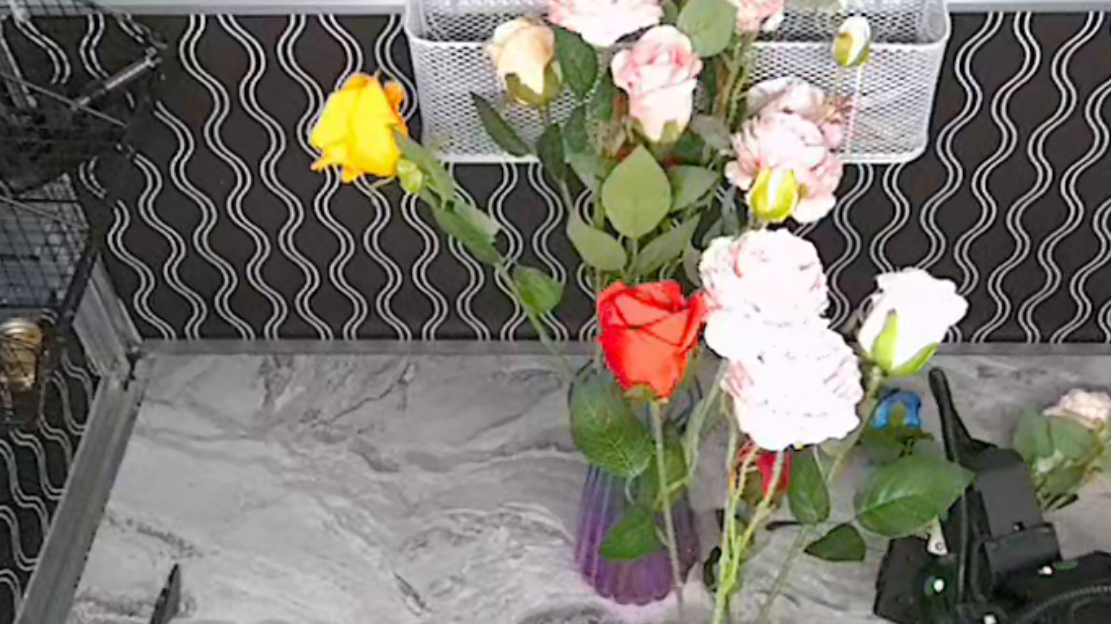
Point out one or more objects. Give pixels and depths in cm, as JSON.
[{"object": "cream rose stem", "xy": [523, 51], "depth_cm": 80.9}, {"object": "yellow rose stem", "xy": [357, 119], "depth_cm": 77.7}, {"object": "brass padlock", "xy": [18, 336], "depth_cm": 82.4}]
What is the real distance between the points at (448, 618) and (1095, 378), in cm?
67.3
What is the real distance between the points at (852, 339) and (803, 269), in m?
0.057
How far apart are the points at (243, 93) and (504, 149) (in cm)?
32.5
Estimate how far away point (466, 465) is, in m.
1.133
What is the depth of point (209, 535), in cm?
108.8
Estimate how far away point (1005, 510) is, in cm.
76.9
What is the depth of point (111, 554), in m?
1.070
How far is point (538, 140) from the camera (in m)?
0.842
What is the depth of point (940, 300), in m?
0.656
